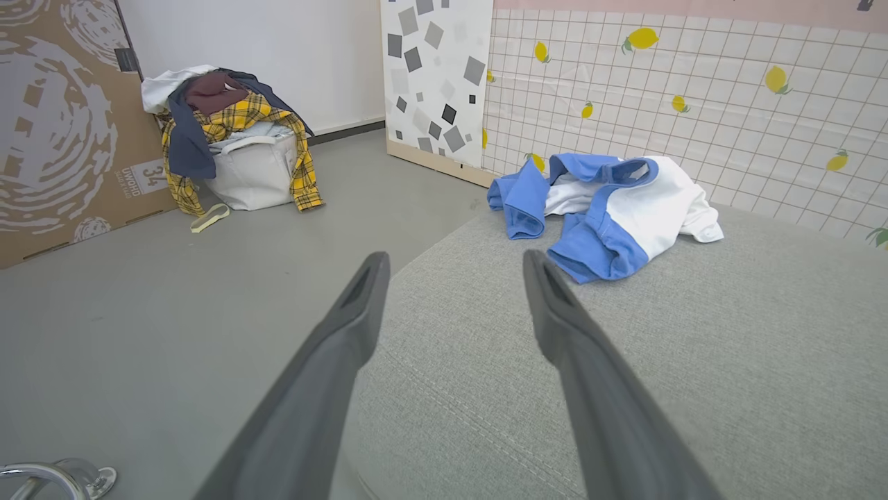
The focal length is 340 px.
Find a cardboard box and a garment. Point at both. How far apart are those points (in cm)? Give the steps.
Cardboard box: at (81, 164), depth ≈ 92.5 cm
Garment: at (214, 92), depth ≈ 97.0 cm
Offset across the image ≈ 43.2 cm
Depth offset = 97.0 - 92.5 = 4.5 cm
Total distance = sqrt(offset across the image^2 + depth offset^2) = sqrt(43.2^2 + 4.5^2) = 43.4 cm
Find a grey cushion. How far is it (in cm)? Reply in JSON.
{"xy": [744, 323], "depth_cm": 27.6}
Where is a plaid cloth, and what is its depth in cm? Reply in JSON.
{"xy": [251, 110], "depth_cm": 101.9}
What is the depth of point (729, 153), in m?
0.835
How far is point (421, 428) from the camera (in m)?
0.245
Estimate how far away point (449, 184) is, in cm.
138.3
